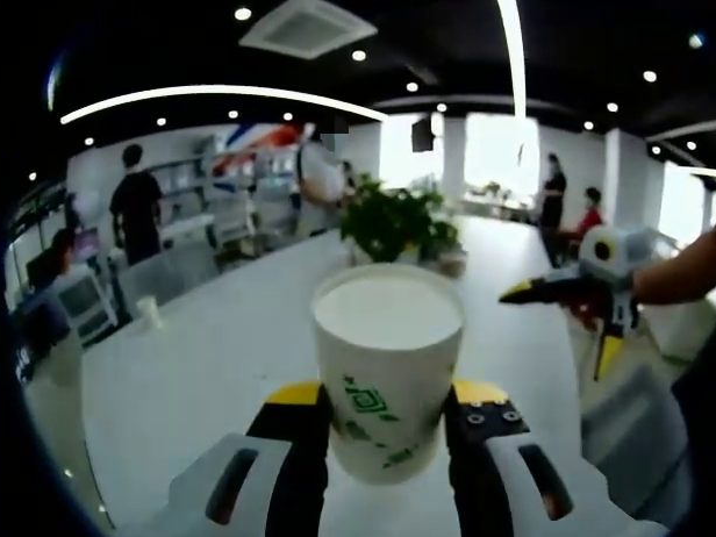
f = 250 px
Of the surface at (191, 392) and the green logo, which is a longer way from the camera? The surface at (191, 392).
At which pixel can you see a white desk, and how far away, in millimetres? (191, 374), 414 mm
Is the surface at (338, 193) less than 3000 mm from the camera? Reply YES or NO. YES.
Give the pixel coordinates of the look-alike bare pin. Not in view.
